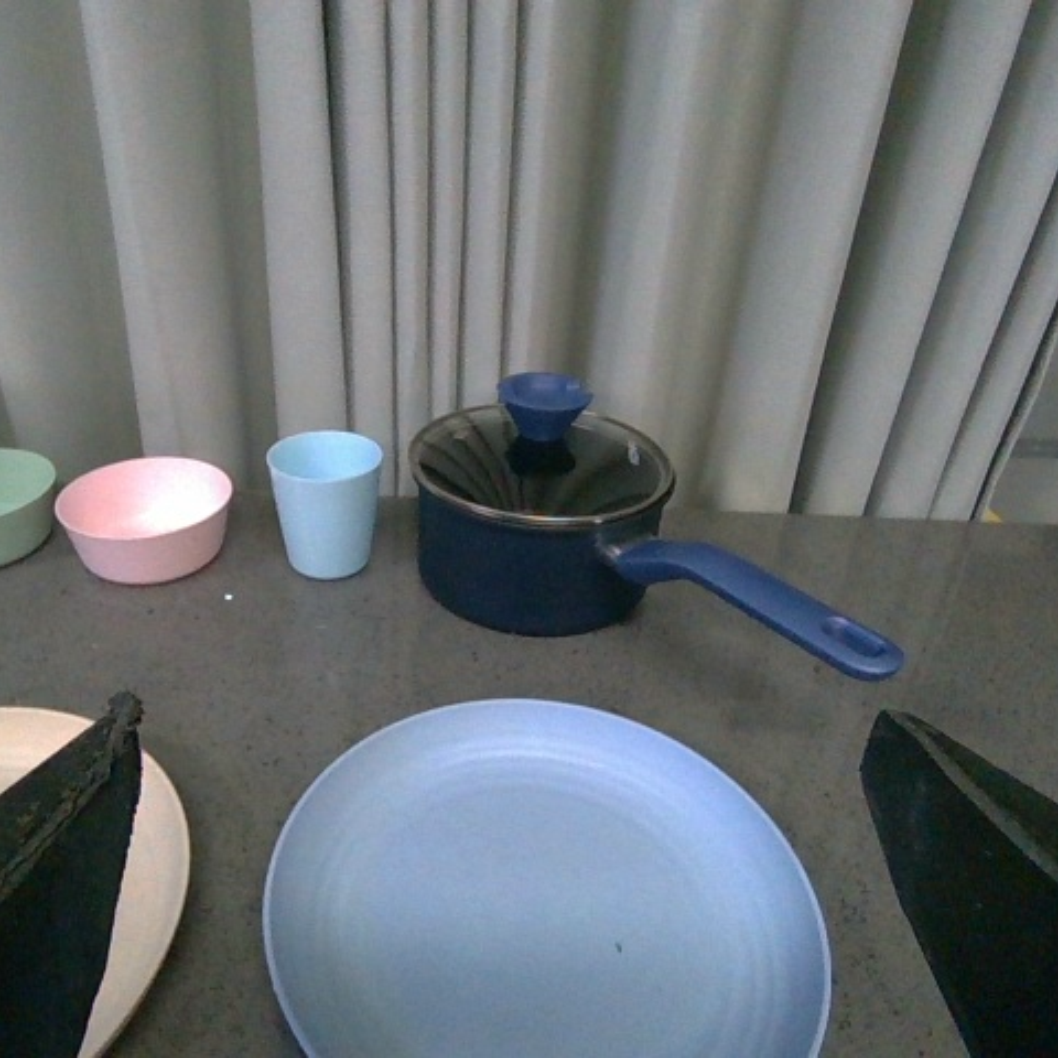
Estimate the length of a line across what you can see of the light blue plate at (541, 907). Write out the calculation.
Physical span ≈ 22.3 cm
Edge pixels: (267, 878), (807, 878)
Apparent span = 807 − 267 = 540 px
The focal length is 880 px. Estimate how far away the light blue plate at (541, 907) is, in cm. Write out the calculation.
Depth = focal length × physical span ÷ apparent span = 880 × 22.3 ÷ 540 = 36.3 cm
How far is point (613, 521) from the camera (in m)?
0.504
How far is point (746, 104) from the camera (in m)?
0.575
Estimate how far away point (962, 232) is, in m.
0.579
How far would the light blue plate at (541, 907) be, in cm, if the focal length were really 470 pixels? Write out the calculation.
Depth = focal length × physical span ÷ apparent span = 470 × 22.3 ÷ 540 = 19.4 cm
